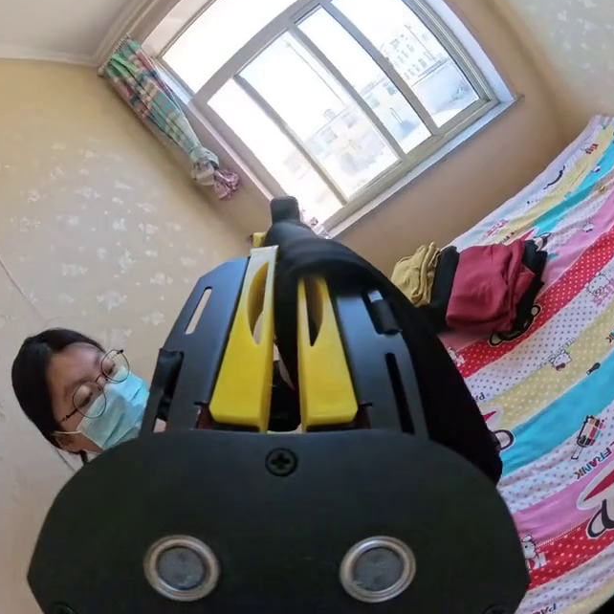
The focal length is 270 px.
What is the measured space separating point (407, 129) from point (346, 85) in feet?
1.541

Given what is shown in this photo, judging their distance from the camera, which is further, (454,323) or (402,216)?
(402,216)

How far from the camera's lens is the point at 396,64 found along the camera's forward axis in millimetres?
1146

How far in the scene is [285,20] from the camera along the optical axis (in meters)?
1.009

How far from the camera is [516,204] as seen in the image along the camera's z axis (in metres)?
0.952

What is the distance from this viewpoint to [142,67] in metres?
0.966

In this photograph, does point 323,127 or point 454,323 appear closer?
point 454,323

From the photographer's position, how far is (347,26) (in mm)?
1022

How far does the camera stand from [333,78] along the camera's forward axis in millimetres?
1233

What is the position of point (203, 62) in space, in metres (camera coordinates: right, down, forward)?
(-0.669, -1.594, 1.197)

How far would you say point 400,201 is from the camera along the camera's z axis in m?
1.437

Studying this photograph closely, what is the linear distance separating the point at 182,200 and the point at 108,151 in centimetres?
48.7

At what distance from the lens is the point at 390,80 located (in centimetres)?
120.8

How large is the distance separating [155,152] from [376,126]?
1370mm

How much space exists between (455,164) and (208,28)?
182.7 centimetres

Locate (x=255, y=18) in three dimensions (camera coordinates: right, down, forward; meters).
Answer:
(-0.279, -1.783, 1.018)

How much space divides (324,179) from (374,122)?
1.578 ft

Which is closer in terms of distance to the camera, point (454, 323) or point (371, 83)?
point (454, 323)

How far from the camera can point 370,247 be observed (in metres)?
1.618

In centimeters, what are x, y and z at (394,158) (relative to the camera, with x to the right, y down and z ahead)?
(57.9, -91.4, 148.4)

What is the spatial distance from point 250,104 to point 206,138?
1.206 ft
